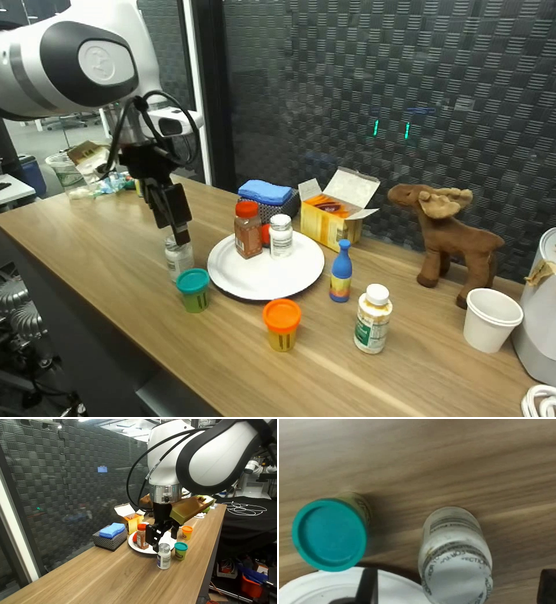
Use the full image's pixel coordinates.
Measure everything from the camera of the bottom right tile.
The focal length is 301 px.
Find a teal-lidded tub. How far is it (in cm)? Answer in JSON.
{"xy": [331, 535], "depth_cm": 20.1}
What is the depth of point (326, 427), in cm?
22.5
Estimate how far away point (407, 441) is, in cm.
22.2
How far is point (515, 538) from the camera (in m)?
0.240
